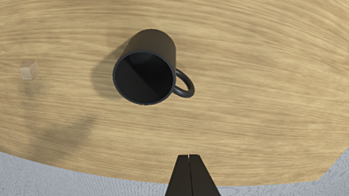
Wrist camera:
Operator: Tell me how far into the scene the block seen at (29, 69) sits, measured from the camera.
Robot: 27.1cm
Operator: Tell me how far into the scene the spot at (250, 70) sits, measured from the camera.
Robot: 30.1cm
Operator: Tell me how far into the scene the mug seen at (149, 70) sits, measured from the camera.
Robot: 30.0cm
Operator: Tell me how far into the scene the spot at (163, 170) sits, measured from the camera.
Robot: 46.2cm
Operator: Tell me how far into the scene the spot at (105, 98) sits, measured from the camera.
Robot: 33.7cm
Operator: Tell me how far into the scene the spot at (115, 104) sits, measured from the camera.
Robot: 34.4cm
